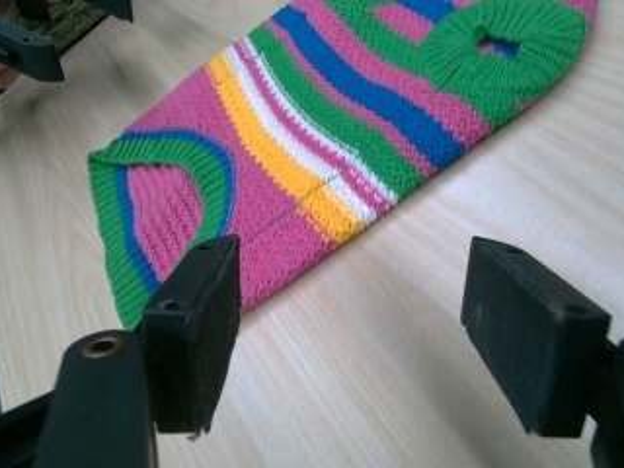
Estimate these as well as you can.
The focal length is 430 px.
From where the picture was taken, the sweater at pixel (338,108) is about 8.0 inches away.
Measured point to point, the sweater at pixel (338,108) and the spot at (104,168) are 6.0 inches apart.
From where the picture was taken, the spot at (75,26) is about 14.2 inches away.
